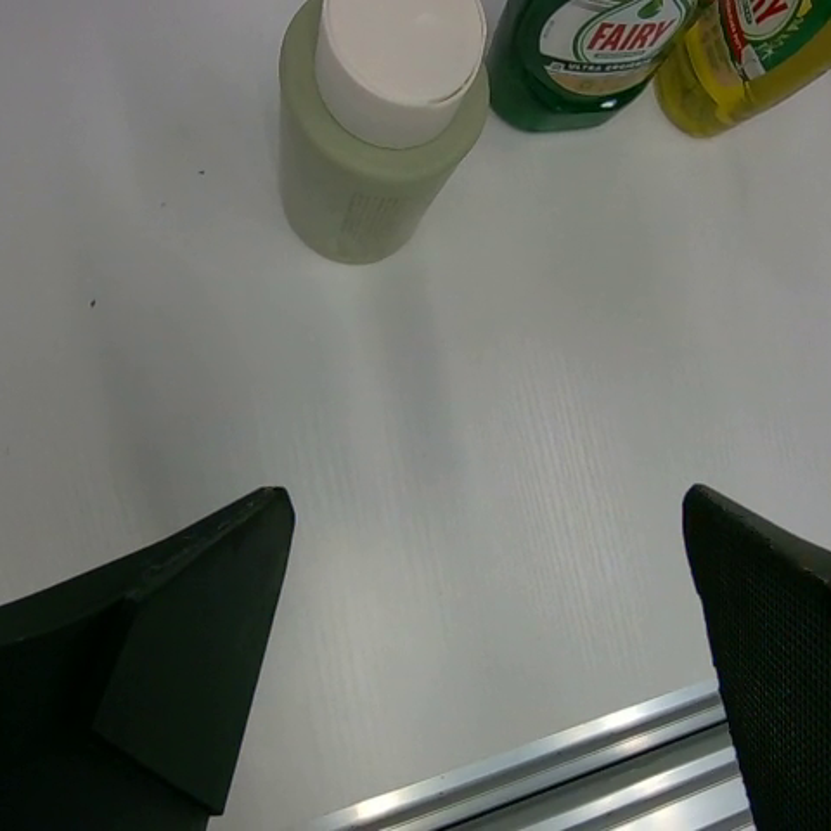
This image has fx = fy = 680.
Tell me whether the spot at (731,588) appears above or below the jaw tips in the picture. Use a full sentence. The spot at (731,588) appears below the jaw tips in the picture.
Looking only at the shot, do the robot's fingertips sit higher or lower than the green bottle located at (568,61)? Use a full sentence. In the shot, the robot's fingertips appear lower than the green bottle located at (568,61).
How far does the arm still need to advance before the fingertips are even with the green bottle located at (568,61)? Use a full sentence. Along the gripper's pointing direction, the green bottle located at (568,61) lies ahead of the fingertips by 23.3 cm.
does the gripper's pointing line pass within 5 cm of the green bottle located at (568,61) Yes
